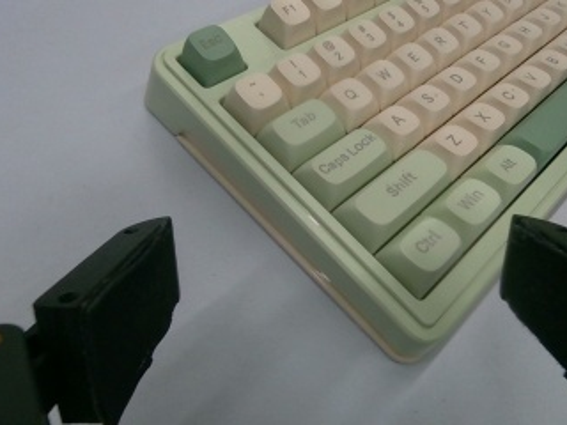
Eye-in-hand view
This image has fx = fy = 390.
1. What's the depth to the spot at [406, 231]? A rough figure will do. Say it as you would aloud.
eleven centimetres
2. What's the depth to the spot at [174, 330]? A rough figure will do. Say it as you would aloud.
twelve centimetres
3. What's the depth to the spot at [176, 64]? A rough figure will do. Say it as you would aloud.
fourteen centimetres
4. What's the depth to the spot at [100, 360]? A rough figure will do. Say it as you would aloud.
six centimetres
